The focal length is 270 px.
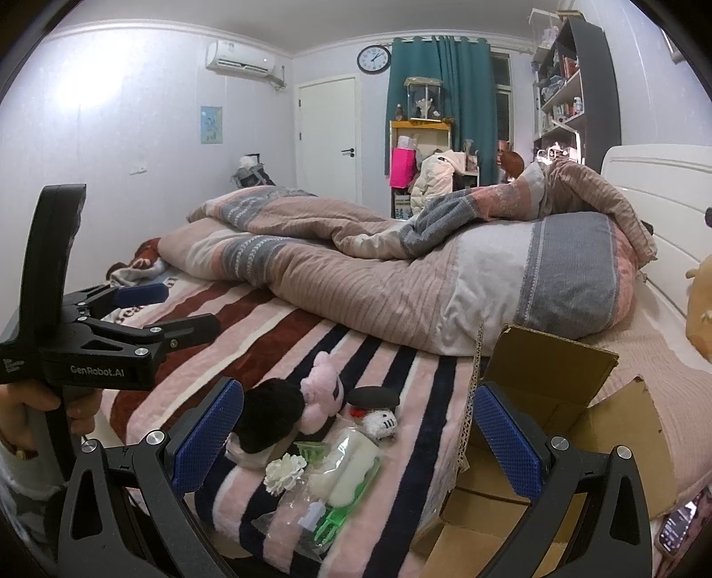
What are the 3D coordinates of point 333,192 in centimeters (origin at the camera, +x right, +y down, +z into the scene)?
(-27.5, -139.8, 324.9)

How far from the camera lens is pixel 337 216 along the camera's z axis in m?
0.776

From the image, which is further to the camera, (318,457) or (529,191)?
(529,191)

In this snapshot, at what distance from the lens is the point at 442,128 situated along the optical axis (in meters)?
2.235

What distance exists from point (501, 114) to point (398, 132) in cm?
117.9

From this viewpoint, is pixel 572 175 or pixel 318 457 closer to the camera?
pixel 318 457

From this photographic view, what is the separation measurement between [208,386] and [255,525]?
236 mm

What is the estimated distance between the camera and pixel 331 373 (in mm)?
334

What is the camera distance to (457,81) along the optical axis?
6.526 feet

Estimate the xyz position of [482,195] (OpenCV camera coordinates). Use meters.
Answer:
(0.259, -0.220, 0.486)

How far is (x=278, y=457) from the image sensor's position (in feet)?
0.927

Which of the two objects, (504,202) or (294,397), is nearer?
(294,397)

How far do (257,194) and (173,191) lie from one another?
1743 millimetres

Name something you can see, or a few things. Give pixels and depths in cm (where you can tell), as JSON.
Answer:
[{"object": "bagged white plush", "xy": [342, 475], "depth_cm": 23.1}, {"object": "black hat", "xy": [373, 398], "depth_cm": 33.2}, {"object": "rolled striped duvet", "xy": [422, 284], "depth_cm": 47.4}, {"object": "open cardboard box", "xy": [552, 422], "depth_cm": 21.8}, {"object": "white fabric flower", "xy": [285, 473], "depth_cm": 23.9}, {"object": "phone", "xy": [676, 529]}]

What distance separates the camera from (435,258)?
515 mm

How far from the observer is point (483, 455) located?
270 mm

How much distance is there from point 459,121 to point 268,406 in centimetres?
301.6

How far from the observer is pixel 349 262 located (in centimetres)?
56.1
